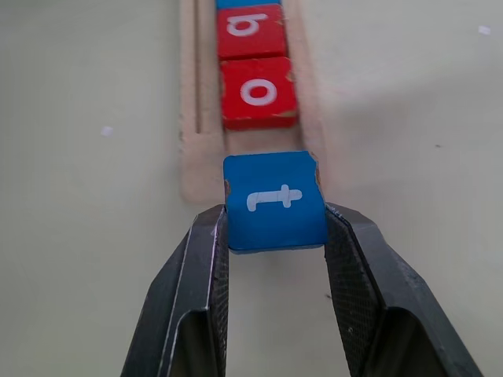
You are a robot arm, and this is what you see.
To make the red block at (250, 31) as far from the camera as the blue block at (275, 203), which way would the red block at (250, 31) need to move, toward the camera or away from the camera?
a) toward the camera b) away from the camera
a) toward the camera

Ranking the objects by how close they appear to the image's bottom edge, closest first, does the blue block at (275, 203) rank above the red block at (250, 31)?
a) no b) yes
b) yes

